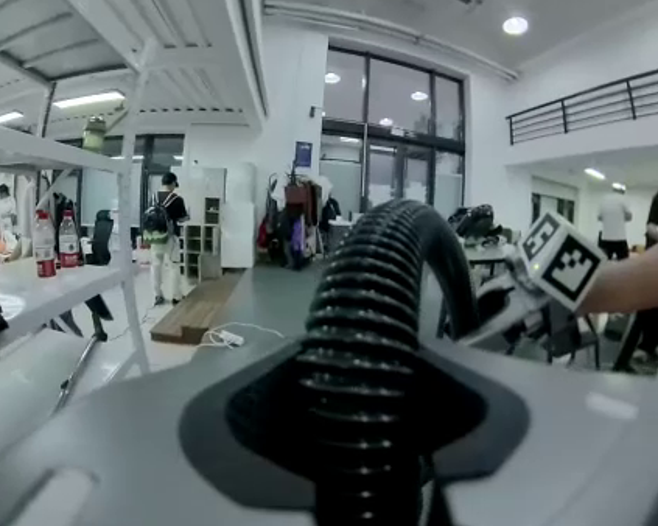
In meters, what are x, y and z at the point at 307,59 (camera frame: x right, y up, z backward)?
(-0.487, 3.804, -3.379)

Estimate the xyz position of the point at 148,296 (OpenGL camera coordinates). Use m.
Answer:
(-2.469, -0.549, -2.848)

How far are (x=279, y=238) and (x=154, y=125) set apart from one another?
322.6 centimetres

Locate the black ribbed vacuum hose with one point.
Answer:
(364, 319)

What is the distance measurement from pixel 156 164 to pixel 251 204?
2438 mm

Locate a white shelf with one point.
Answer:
[77,288]

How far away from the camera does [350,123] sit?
400.9cm

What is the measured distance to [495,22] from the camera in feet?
7.998

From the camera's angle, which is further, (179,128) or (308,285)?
(179,128)

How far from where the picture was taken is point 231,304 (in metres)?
2.313

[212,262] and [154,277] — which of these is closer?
[154,277]

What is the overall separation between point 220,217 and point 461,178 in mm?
5174

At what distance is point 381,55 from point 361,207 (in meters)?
3.475

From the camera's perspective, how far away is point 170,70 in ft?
6.403

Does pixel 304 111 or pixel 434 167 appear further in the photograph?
pixel 434 167

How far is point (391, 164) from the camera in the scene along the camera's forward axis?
4.413 m

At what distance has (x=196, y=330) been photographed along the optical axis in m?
2.009

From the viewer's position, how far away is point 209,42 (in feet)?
5.097

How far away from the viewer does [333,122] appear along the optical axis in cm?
395.1
